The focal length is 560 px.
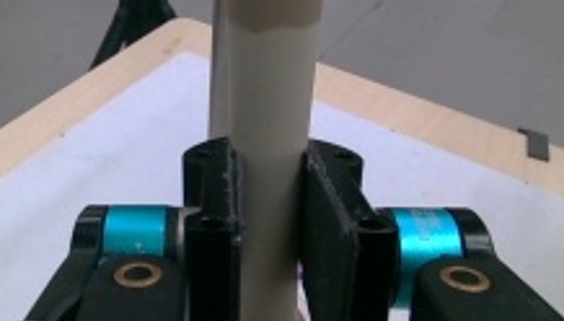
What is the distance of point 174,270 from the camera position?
2.71 inches

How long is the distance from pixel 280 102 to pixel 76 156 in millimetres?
438

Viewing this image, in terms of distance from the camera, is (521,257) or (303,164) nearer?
(303,164)

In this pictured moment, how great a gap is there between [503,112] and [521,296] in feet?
6.167

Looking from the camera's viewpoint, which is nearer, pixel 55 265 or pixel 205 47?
pixel 55 265

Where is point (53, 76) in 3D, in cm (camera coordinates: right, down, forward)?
(-71.4, -26.2, 167.8)

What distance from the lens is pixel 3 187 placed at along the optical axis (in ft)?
1.469

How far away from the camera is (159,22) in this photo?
143.1 cm

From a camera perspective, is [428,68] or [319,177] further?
[428,68]

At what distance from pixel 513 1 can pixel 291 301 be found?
8.725 feet

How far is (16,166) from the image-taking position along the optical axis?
46.6cm

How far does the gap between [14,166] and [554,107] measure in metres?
1.796

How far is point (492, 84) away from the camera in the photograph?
76.57 inches

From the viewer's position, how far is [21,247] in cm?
40.3

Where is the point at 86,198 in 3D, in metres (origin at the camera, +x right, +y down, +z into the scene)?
(-0.162, 0.031, 0.450)

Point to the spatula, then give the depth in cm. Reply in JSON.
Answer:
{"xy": [260, 84], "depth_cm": 8.6}

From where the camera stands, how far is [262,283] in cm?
10.0

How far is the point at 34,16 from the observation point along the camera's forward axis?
194.4 centimetres
